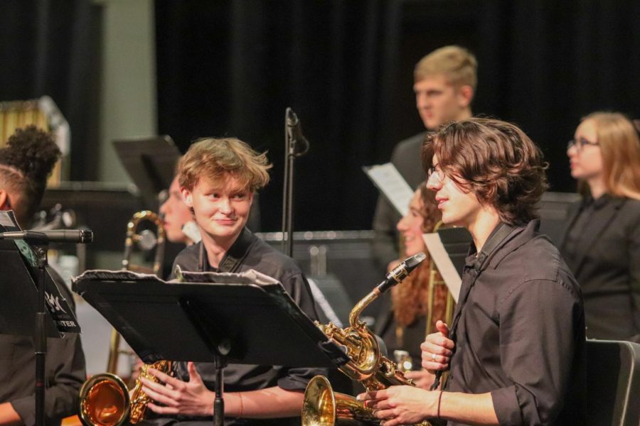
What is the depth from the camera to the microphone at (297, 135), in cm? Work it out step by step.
Opposite edges: (291, 108), (295, 157)
Physical size across the view ≈ 19.6 cm
Apparent size = √((295 − 291)² + (157 − 108)²) = 49 px
Focal length ≈ 1810 px
Depth = focal length × physical size / apparent size = 1810 × 19.6 / 49 = 724.0 cm
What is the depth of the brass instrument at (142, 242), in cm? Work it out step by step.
Opposite edges: (149, 210), (141, 272)
Physical size across the view ≈ 30.8 cm
Apparent size = √((149 − 141)² + (272 − 210)²) = 63 px
Depth = focal length × physical size / apparent size = 1810 × 30.8 / 63 = 884.9 cm
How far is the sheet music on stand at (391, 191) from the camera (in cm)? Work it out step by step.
Opposite edges: (367, 166), (405, 215)
Physical size across the view ≈ 28.4 cm
Apparent size = √((405 − 367)² + (215 − 166)²) = 62 px
Depth = focal length × physical size / apparent size = 1810 × 28.4 / 62 = 829.1 cm
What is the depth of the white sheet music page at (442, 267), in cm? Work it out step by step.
Opposite edges: (423, 233), (457, 302)
Physical size across the view ≈ 27.1 cm
Apparent size = √((457 − 423)² + (302 − 233)²) = 77 px
Depth = focal length × physical size / apparent size = 1810 × 27.1 / 77 = 637.0 cm
